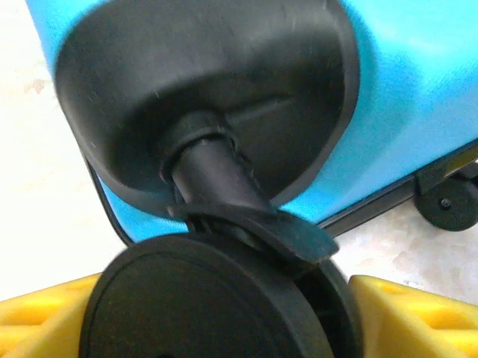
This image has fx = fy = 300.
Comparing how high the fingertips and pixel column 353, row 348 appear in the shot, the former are higher.
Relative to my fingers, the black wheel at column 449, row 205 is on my right.
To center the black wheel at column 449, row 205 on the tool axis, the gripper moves 200 mm right and 68 mm down.
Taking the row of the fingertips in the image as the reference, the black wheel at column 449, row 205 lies above it.
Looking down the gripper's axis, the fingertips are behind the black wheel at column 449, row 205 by 168 mm.
